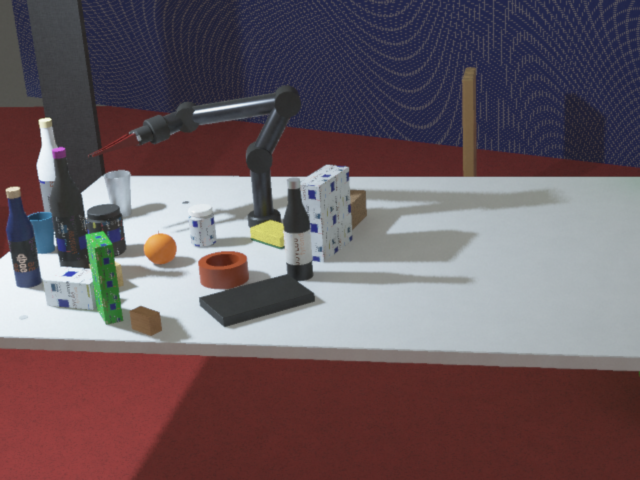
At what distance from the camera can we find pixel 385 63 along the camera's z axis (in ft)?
19.485

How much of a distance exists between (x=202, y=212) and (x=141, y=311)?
1.520 feet

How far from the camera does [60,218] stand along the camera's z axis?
2.407 m

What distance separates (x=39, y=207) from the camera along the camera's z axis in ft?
17.359

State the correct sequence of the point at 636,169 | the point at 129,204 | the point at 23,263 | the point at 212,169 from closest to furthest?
the point at 23,263 < the point at 129,204 < the point at 636,169 < the point at 212,169

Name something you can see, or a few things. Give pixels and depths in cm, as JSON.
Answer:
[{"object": "box", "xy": [104, 277], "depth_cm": 216.5}]

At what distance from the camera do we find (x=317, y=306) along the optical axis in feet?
7.294

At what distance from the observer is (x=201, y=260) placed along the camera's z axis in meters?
2.379

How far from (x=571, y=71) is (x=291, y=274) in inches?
134.08

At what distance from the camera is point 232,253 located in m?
2.408

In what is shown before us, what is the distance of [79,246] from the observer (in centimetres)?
243.9

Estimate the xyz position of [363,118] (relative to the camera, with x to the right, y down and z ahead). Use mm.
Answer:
(256, -714, 6148)

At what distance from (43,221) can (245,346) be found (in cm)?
77.3

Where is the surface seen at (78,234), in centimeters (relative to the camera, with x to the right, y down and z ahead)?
(-56.1, -1.3, 242.9)

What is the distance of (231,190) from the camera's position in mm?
3000

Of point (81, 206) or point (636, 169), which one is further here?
point (636, 169)

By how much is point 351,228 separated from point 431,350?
621mm

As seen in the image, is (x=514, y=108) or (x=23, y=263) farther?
(x=514, y=108)
